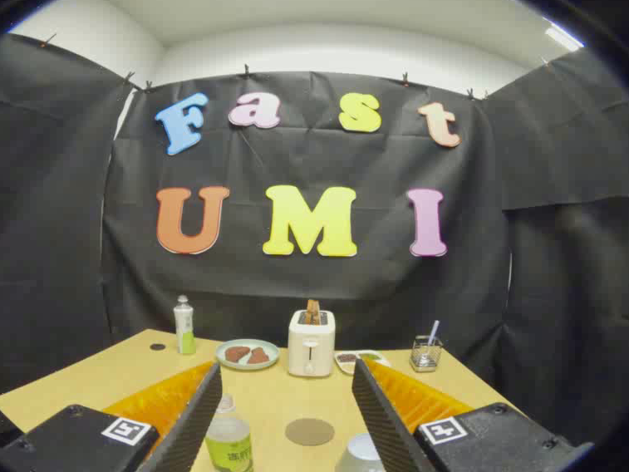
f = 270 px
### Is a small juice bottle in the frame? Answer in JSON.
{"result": true}

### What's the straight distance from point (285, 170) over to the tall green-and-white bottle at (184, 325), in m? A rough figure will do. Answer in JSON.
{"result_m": 0.75}

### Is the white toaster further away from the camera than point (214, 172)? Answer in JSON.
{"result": false}

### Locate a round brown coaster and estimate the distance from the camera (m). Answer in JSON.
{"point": [309, 431], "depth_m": 0.37}

